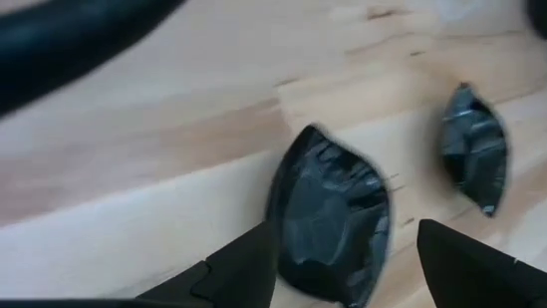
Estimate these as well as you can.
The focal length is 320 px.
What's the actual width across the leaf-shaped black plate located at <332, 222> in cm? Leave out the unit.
7.8
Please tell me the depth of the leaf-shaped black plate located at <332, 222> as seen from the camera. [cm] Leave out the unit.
18.6
